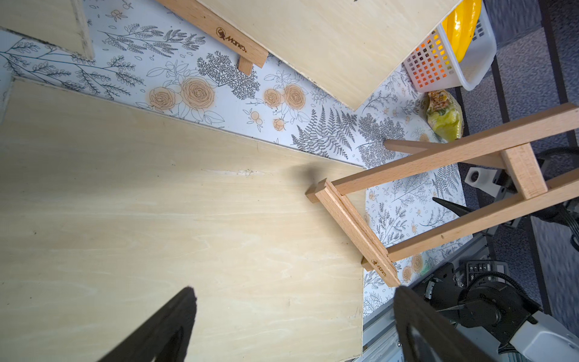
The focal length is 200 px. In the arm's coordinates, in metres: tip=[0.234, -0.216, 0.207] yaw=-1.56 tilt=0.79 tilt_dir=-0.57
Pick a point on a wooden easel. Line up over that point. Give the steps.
Wooden easel: at (499, 147)
Going straight down, the gripper lands at: (221, 245)
Error right in the image ≈ 0.223 m
Error up in the image ≈ 0.096 m
Image right, in the arm's axes = (cos(yaw), sin(yaw)) = (cos(-1.56), sin(-1.56)) = (0.011, -1.000)
Image up, in the arm's axes = (-sin(yaw), cos(yaw)) = (1.000, 0.011)
Move = error right · image right + error up · image up = 0.223 · (0.011, -1.000) + 0.096 · (1.000, 0.011) = (0.098, -0.222) m
Goal = tip + move = (0.234, -0.216) + (0.098, -0.222) = (0.332, -0.438) m
Distance to move = √(0.098² + (-0.222)²) = 0.243 m
Lined up before the move (within 0.02 m)? 0.243 ≥ 0.02, so no
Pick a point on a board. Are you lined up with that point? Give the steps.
Board: at (147, 204)
Going straight down, the gripper lands at: (221, 245)
Error right in the image ≈ -0.081 m
Error up in the image ≈ 0.046 m
Image right, in the arm's axes = (cos(yaw), sin(yaw)) = (cos(-1.56), sin(-1.56)) = (0.011, -1.000)
Image up, in the arm's axes = (-sin(yaw), cos(yaw)) = (1.000, 0.011)
Move = error right · image right + error up · image up = -0.081 · (0.011, -1.000) + 0.046 · (1.000, 0.011) = (0.045, 0.082) m
Goal = tip + move = (0.234, -0.216) + (0.045, 0.082) = (0.279, -0.134) m
Distance to move = √(0.045² + 0.082²) = 0.094 m
Lined up (within 0.02 m)? 0.094 ≥ 0.02, so no
